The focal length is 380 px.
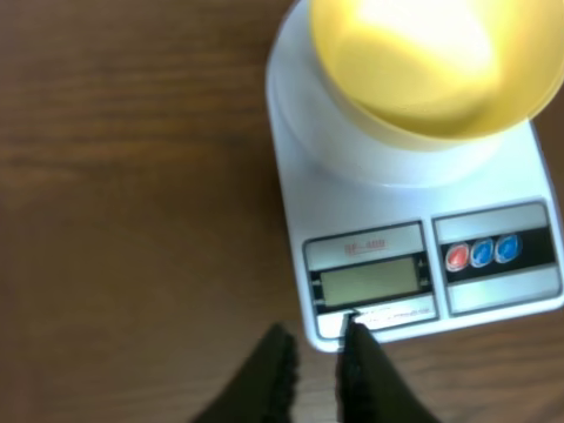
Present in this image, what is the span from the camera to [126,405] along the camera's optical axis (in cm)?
22.0

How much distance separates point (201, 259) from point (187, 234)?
1.8cm

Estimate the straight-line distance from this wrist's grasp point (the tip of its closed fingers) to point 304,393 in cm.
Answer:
13.7

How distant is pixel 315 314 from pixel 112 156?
16.0cm

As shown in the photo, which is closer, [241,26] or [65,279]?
[65,279]

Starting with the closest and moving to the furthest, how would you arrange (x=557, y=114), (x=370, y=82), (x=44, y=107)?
1. (x=370, y=82)
2. (x=557, y=114)
3. (x=44, y=107)

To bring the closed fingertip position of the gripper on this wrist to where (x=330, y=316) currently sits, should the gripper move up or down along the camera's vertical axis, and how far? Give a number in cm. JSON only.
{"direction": "down", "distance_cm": 2.3}

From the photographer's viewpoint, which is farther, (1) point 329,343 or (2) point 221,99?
(2) point 221,99

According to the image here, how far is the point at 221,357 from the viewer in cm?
22.1

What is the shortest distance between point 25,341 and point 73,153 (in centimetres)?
11.4

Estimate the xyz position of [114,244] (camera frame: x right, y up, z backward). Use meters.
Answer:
(-0.100, -0.020, -0.239)

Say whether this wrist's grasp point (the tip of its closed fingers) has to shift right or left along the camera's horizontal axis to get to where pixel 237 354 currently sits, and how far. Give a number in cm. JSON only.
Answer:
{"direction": "left", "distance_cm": 3.3}

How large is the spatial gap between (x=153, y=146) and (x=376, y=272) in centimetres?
15.9

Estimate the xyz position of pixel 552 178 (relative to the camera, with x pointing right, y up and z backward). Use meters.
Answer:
(0.173, 0.021, -0.227)

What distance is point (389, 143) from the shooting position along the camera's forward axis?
183 mm

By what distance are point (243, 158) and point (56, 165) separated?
0.12 metres

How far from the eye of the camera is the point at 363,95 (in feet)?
0.66

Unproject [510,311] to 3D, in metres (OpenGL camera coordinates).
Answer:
(0.127, -0.056, -0.199)

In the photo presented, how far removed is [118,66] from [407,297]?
0.24 meters

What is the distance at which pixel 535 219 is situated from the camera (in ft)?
0.66

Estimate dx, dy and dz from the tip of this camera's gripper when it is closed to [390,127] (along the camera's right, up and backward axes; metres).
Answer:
(0.036, 0.068, -0.058)

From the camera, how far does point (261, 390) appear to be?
62 mm

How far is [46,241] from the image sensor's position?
24.3 centimetres

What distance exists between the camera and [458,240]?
204mm

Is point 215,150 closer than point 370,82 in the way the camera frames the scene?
No

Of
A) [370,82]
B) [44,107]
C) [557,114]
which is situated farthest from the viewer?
[44,107]

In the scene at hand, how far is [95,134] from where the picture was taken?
0.26 metres
